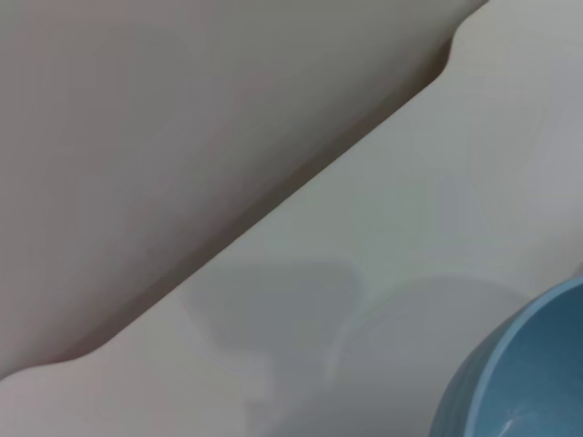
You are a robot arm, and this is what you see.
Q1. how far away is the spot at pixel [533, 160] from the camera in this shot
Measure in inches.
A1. 14.7 in

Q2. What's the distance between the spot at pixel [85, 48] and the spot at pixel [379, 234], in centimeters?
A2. 20.8 cm

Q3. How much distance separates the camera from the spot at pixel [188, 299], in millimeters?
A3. 352 mm

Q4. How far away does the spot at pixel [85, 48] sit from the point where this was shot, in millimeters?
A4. 234 mm

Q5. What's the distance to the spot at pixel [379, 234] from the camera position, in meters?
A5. 0.359 m

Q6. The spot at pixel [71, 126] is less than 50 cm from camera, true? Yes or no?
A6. Yes

